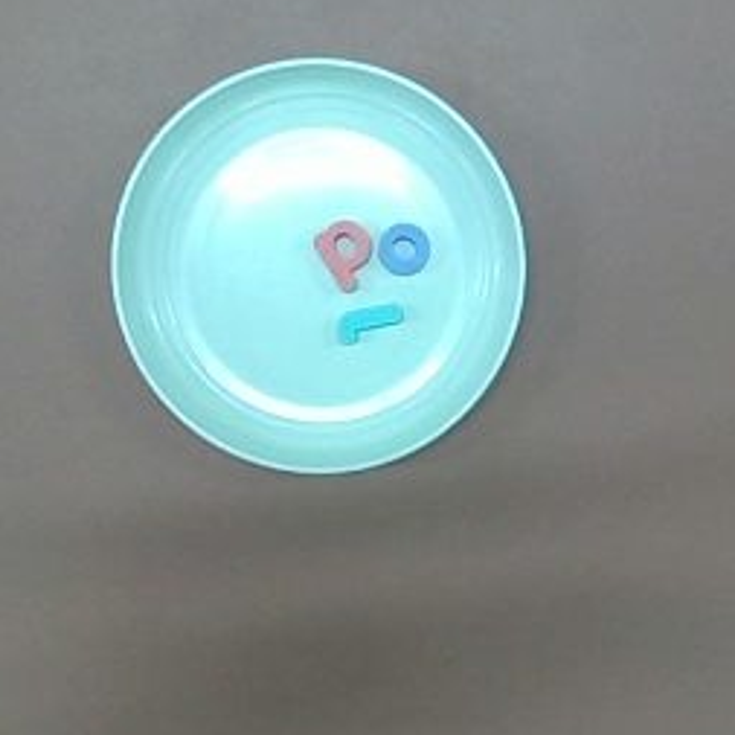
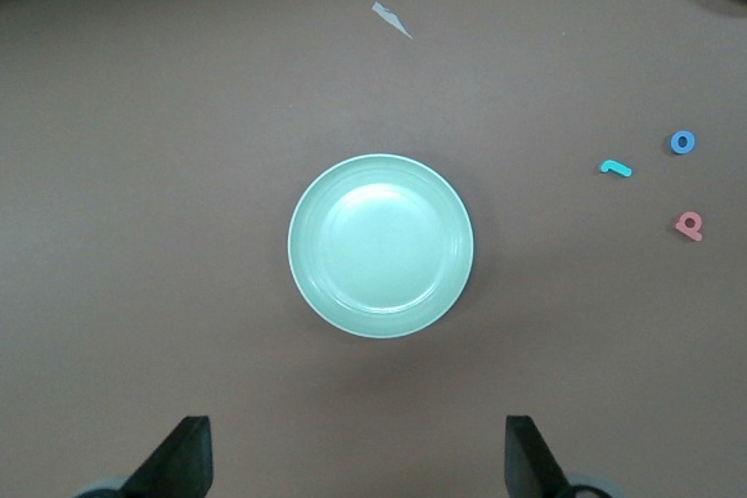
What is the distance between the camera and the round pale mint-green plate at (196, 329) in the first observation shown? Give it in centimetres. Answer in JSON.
{"result_cm": 55.8}
